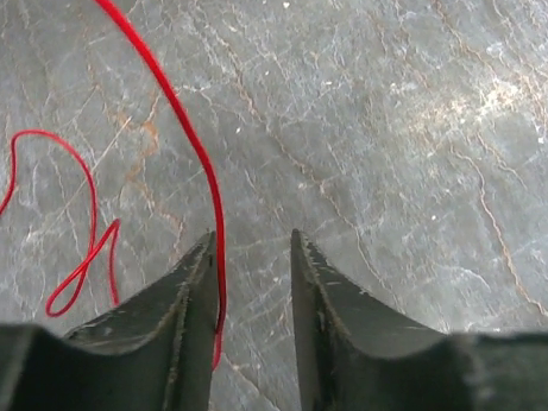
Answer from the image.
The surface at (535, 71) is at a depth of 0.183 m.
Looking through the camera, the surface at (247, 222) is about 0.206 m away.
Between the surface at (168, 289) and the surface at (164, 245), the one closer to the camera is the surface at (168, 289).
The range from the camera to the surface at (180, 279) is 0.105 m.
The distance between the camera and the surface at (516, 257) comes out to 0.178 m.
